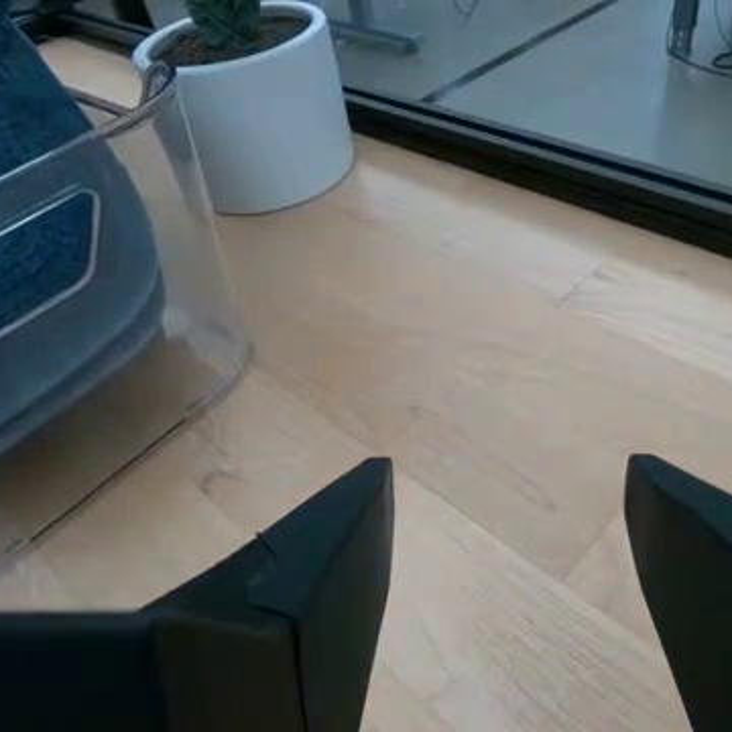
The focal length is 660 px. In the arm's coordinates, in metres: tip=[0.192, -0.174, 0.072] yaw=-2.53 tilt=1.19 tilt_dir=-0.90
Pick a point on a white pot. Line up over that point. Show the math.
White pot: pixel (261, 102)
Spot straight below the gripper: (528, 680)
Error right in the picture ≈ -0.098 m
Error up in the picture ≈ 0.237 m
Picture right, in the arm's axes = (cos(yaw), sin(yaw)) = (cos(-2.53), sin(-2.53)) = (-0.819, -0.574)
Picture up, in the arm's axes = (-sin(yaw), cos(yaw)) = (0.574, -0.819)
Move = error right * picture right + error up * picture up = -0.098 * (-0.819, -0.574) + 0.237 * (0.574, -0.819) = (0.216, -0.138) m
Goal = tip + move = (0.192, -0.174) + (0.216, -0.138) = (0.408, -0.312) m
Length of the move = sqrt(0.216^2 + (-0.138)^2) = 0.256 m
Lined up already (within 0.02 m)? 0.256 >= 0.02, so no
